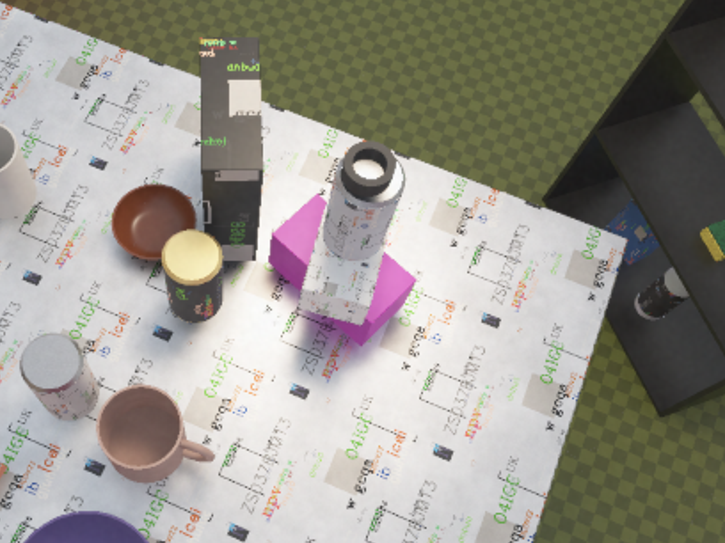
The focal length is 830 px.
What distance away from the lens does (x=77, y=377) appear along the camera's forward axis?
808 millimetres

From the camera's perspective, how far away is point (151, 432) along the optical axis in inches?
35.84

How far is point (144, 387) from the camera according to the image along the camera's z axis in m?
0.85

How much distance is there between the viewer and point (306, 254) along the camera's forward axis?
0.95 metres

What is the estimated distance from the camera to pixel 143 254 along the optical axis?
98.9cm

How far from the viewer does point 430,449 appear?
958 mm

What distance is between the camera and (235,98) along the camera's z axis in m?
0.86

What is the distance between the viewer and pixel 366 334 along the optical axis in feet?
3.14

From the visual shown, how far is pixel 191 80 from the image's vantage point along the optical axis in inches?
44.01
